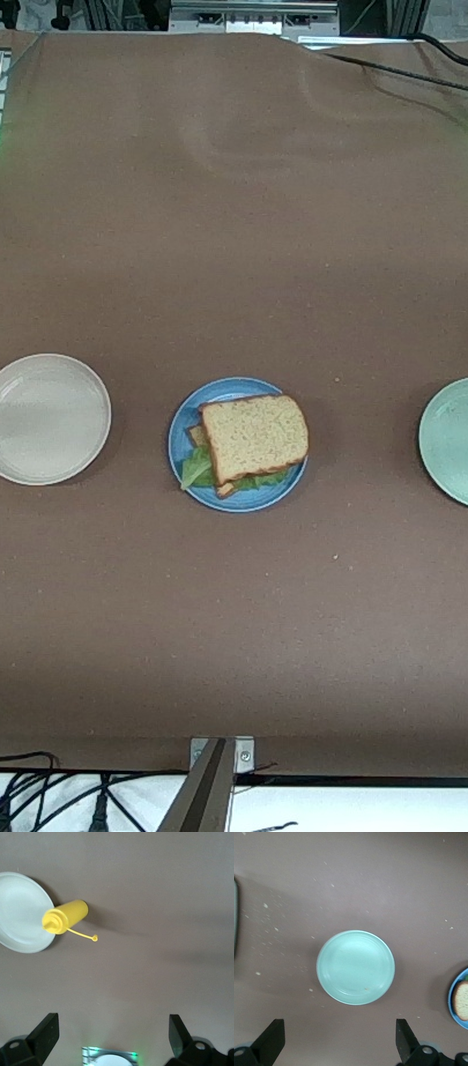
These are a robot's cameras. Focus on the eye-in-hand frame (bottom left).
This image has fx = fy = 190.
Measured only along the gripper's pointing direction, how far away from the fingertips is the yellow mustard bottle at [68, 916]? I need it in m. Format: JSON
=> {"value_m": 0.188}
Horizontal and vertical move so the jaws point at the yellow mustard bottle at [68, 916]? I need it in m. Format: JSON Positive means right and up.
=> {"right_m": -0.094, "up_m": 0.098}
